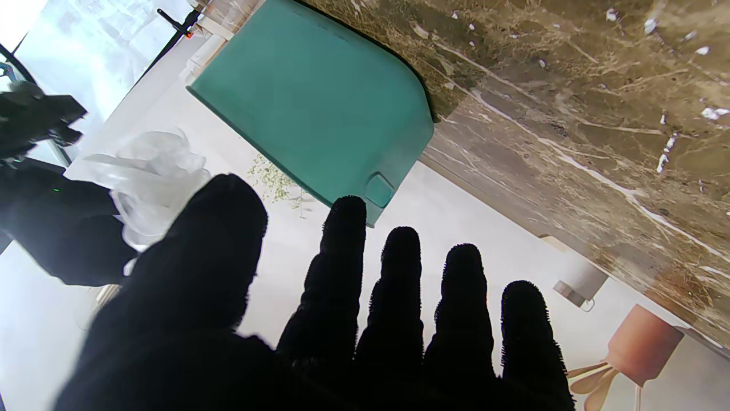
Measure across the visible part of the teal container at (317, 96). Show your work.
Actual span: about 23.7 cm
Edge pixels: (239, 31), (408, 171)
Span in the image = sqrt((408 - 239)^2 + (171 - 31)^2) = 219 px
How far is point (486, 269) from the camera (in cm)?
56.2
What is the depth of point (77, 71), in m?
1.81
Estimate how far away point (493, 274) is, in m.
0.56
